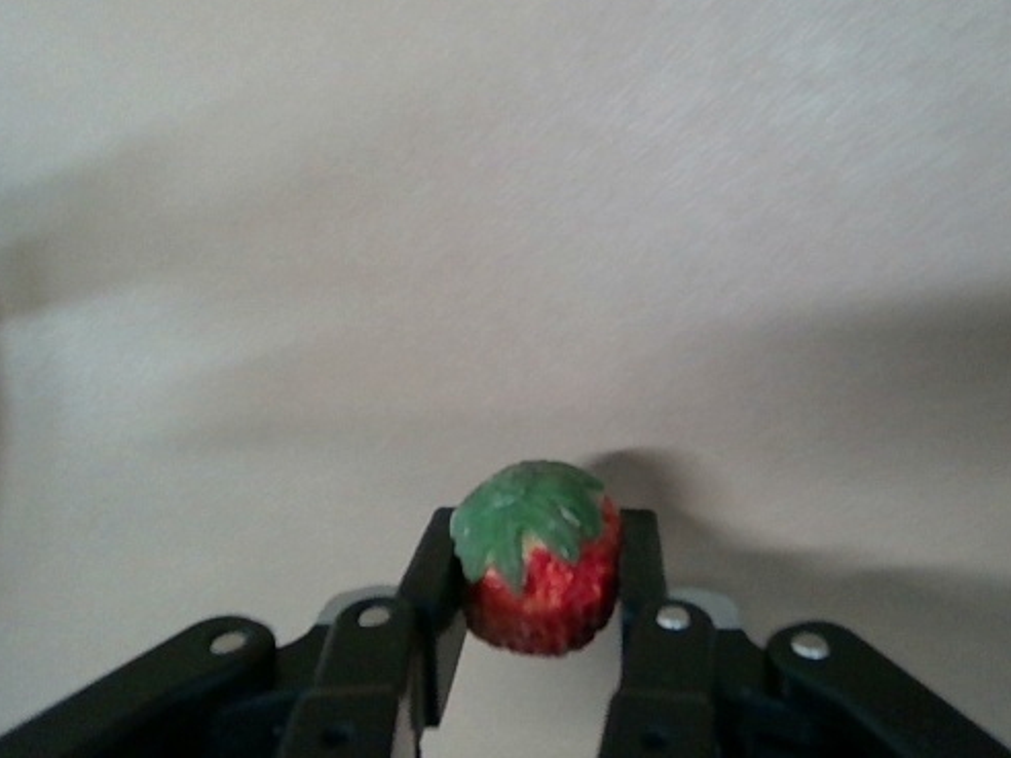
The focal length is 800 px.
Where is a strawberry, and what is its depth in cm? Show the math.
Location: (535, 533)
Opposite edges: (535, 461), (535, 654)
Size in pixels = 654 - 461 = 193 px
Actual size ≈ 3.0 cm
Distance = focal length * actual size / size in pixels = 800 * 3.0 / 193 = 12.4 cm
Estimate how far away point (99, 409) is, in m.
0.24
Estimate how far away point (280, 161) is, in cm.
19.9
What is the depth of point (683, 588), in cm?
16.1
